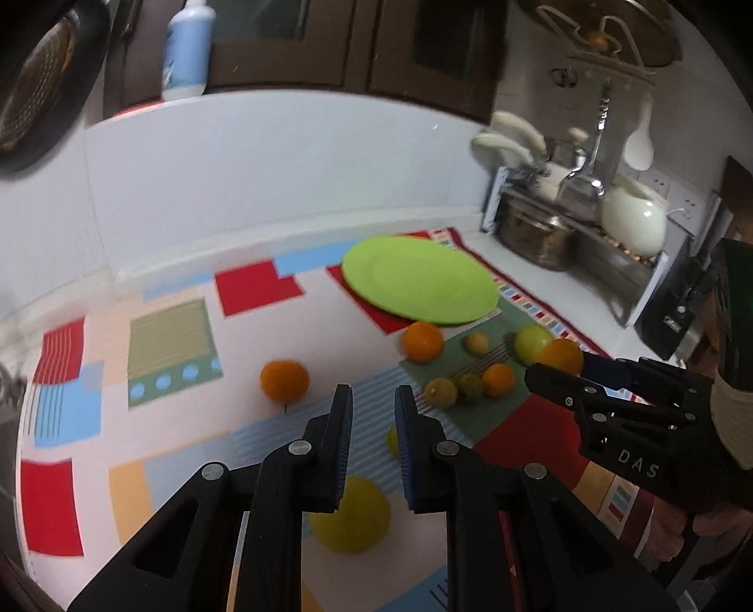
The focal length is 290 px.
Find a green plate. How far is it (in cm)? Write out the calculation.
Location: (419, 279)
Endpoints: (342, 265), (498, 293)
Span in pixels = √((498 − 342)² + (293 − 265)²) = 158 px
Actual span ≈ 21.9 cm
Distance = focal length × actual span / span in pixels = 290 × 21.9 / 158 = 40.2 cm
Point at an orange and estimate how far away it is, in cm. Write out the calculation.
Location: (422, 338)
Endpoints: (405, 353), (439, 330)
Span in pixels = √((439 − 405)² + (353 − 330)²) = 41 px
Actual span ≈ 4.0 cm
Distance = focal length × actual span / span in pixels = 290 × 4.0 / 41 = 28.3 cm
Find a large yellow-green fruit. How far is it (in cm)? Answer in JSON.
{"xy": [532, 338], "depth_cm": 27.8}
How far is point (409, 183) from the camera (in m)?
0.464
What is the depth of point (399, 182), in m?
0.451
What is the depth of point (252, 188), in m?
0.326
